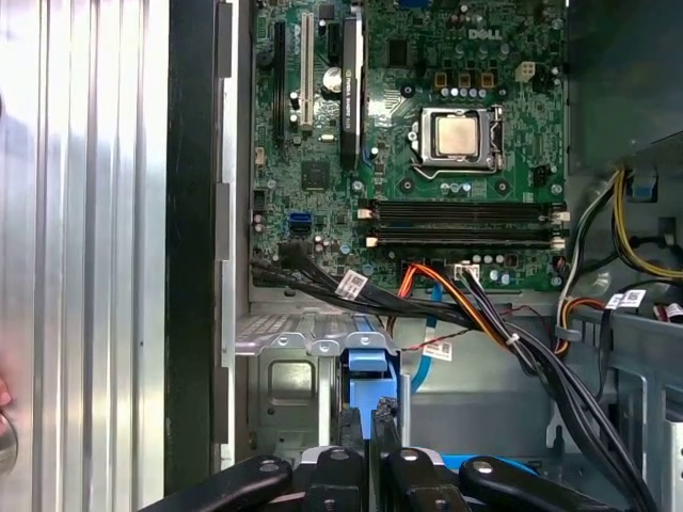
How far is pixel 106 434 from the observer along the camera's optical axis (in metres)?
0.342

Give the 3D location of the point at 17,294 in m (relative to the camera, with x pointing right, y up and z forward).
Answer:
(-0.261, -0.027, 0.338)

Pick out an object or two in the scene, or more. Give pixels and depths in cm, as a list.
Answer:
- disk [367,361]: 18.3 cm
- green motherboard [427,138]: 32.4 cm
- grey metal drive cage [283,369]: 33.9 cm

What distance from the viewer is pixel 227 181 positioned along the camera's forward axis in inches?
6.90

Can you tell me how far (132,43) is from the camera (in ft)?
1.121

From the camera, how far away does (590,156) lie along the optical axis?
12.27 inches

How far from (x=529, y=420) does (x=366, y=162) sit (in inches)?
9.81

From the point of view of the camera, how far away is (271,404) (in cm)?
33.7

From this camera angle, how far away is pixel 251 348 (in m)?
0.192

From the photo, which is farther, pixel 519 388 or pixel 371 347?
pixel 519 388

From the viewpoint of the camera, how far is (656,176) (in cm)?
34.1

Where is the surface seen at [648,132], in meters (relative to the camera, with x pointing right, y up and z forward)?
(0.187, 0.079, 0.254)

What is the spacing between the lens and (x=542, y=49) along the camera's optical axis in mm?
330

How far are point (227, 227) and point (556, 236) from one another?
253 mm

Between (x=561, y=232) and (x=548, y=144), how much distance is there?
0.073 metres

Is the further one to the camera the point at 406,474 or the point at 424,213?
the point at 424,213

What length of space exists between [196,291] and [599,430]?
237 millimetres

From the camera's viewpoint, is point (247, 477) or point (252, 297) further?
point (252, 297)
